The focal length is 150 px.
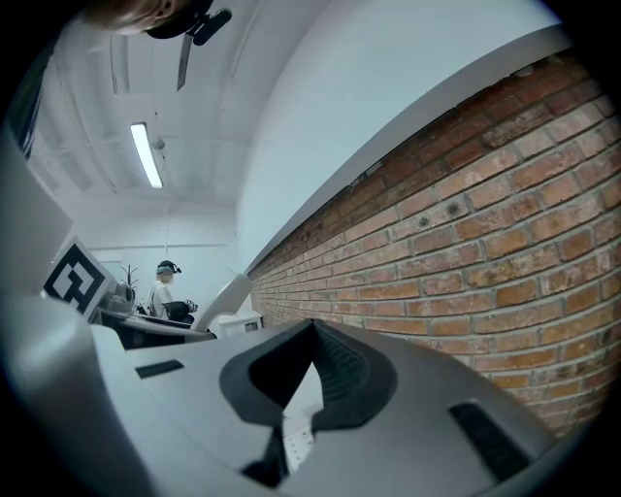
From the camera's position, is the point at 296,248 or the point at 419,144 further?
the point at 296,248

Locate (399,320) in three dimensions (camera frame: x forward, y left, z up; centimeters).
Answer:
(40.2, -28.1, -23.2)

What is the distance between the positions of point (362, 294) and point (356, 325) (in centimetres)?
14.4

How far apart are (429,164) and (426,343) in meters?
0.513

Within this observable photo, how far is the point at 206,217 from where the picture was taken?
2.772 metres

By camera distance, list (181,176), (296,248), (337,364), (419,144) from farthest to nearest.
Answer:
(181,176) > (296,248) > (419,144) > (337,364)

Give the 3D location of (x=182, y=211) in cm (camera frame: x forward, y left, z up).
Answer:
(255.0, 281.5, 81.7)

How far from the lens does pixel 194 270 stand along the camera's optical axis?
238.9 centimetres

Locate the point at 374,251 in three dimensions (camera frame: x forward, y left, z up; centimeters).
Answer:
(49.0, -21.8, -1.2)

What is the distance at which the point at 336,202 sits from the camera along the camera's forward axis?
0.642m

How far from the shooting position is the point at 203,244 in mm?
2600

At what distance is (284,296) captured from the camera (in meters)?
1.173

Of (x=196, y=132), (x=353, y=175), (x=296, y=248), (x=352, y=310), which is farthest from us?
(x=196, y=132)

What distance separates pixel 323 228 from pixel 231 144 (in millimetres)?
2224

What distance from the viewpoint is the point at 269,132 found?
3.541 ft

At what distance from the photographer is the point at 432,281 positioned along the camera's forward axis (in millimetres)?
328

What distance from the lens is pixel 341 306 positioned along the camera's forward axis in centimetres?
62.9

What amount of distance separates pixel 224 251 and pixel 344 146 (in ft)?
10.100

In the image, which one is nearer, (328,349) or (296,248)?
(328,349)

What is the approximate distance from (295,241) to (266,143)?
965 millimetres

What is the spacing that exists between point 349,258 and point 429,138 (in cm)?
49.8

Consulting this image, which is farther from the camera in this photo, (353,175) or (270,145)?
(270,145)

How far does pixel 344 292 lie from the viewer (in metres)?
0.609
